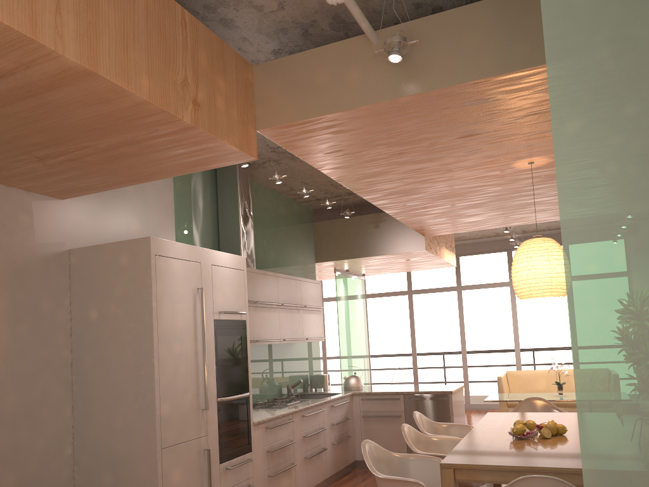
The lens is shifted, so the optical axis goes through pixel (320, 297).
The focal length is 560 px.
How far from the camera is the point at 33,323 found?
3634mm

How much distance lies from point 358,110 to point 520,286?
188cm

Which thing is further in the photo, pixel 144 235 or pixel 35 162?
pixel 144 235

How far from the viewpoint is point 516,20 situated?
273 cm

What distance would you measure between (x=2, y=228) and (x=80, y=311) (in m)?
0.73

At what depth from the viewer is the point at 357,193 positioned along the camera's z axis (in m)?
4.84

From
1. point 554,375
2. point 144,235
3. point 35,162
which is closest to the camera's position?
point 35,162

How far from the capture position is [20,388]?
3.51 meters

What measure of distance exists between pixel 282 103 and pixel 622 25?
200cm

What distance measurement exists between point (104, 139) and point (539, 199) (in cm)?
415

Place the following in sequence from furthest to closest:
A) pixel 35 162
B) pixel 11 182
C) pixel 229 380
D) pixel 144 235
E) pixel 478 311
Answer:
1. pixel 478 311
2. pixel 144 235
3. pixel 229 380
4. pixel 11 182
5. pixel 35 162

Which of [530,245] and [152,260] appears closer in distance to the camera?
[152,260]

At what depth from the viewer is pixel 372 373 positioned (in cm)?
1200

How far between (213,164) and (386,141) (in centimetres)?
111

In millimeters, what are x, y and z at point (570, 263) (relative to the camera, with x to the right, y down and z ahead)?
(723, -100, 1620)

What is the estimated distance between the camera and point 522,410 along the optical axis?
5541mm

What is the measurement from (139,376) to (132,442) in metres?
0.43

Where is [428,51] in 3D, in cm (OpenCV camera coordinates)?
(56, -128, 290)

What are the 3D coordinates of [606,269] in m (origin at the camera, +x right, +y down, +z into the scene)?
(0.81, -0.08, 1.58)

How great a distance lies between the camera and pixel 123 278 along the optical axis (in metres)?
3.73

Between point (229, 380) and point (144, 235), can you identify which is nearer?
point (229, 380)

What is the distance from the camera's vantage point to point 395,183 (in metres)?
4.61

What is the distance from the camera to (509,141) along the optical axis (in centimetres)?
373
